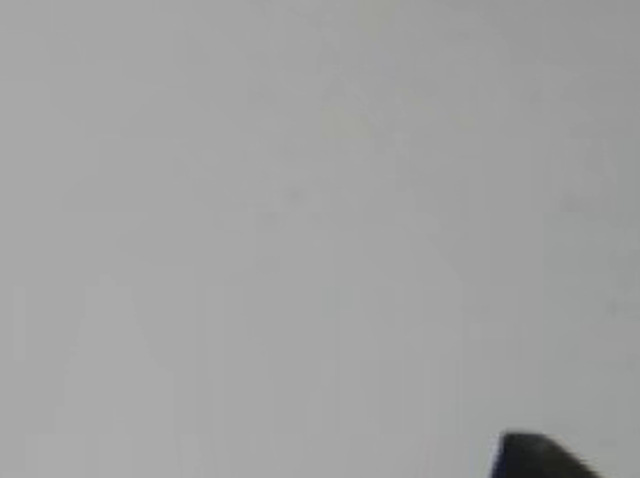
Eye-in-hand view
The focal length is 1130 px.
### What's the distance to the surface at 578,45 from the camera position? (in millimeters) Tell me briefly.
Relative to the camera, the surface at 578,45 sits at a depth of 494 mm.

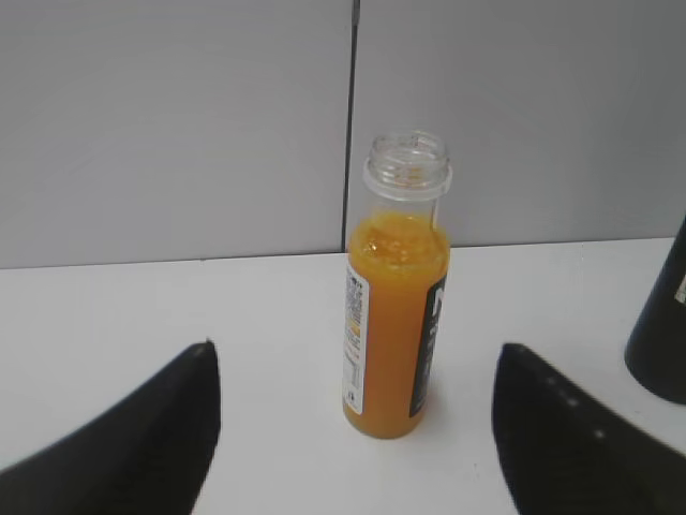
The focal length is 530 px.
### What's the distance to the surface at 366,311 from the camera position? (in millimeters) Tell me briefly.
Relative to the camera, the surface at 366,311 sits at a depth of 264 mm.

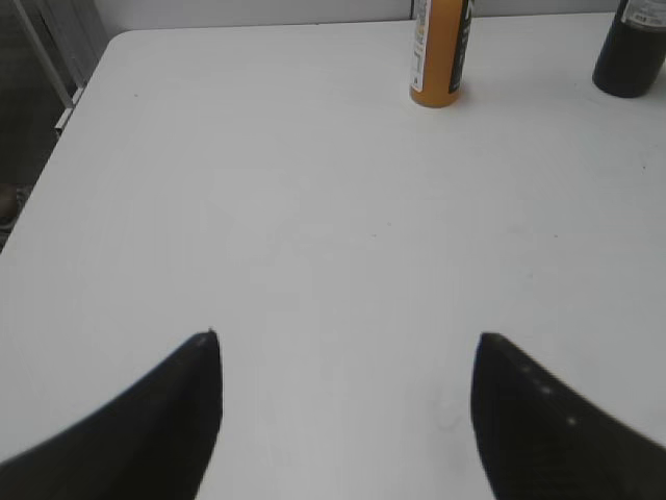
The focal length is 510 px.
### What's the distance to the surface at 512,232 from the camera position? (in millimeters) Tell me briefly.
Relative to the camera, the surface at 512,232 sits at a depth of 416 mm.

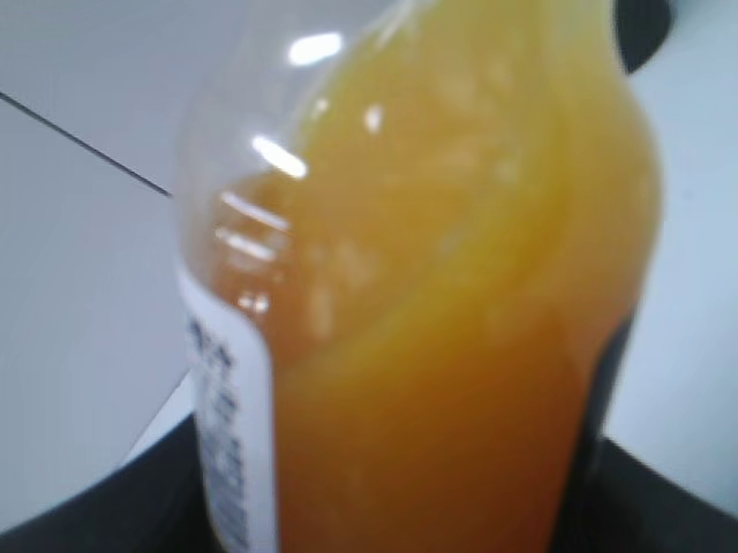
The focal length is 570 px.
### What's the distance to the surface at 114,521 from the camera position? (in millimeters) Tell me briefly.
Relative to the camera, the surface at 114,521 sits at a depth of 67 mm.

